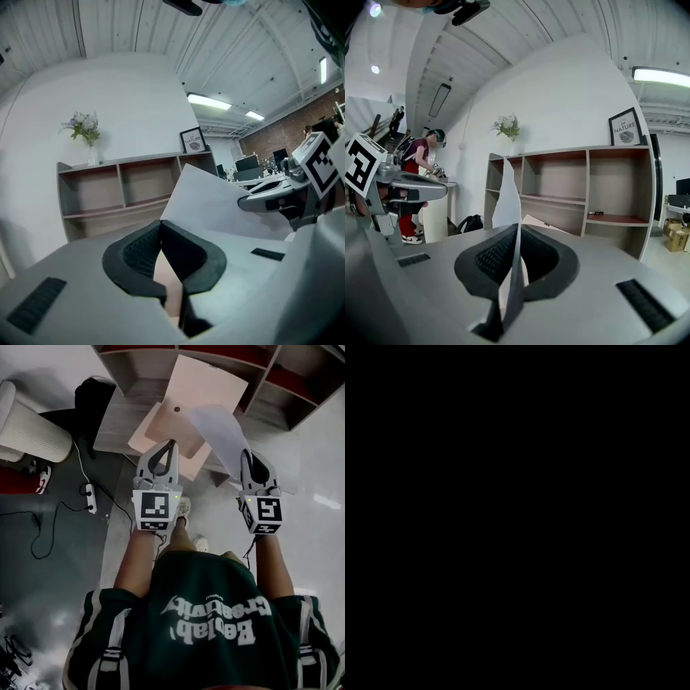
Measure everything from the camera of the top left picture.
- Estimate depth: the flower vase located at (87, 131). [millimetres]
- 416 millimetres.
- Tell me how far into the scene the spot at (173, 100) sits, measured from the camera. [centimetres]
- 82.9 centimetres.
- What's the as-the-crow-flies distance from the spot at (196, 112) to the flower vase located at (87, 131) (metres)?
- 3.221 metres.
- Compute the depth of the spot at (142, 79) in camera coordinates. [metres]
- 0.763 metres.
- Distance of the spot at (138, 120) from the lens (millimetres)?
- 668 millimetres.
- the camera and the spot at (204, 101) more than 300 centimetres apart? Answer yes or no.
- No.
